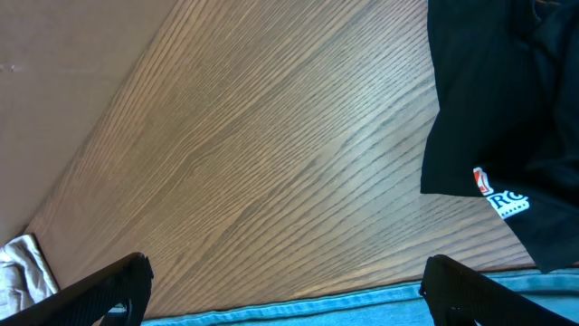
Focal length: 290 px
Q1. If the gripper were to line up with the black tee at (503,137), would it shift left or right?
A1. Confirmed: right.

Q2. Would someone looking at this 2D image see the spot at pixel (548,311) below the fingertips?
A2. Yes.

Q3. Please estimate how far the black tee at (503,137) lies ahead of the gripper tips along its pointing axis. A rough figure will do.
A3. Around 14cm forward.

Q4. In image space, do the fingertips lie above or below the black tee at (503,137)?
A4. The fingertips appear below the black tee at (503,137) in the shot.

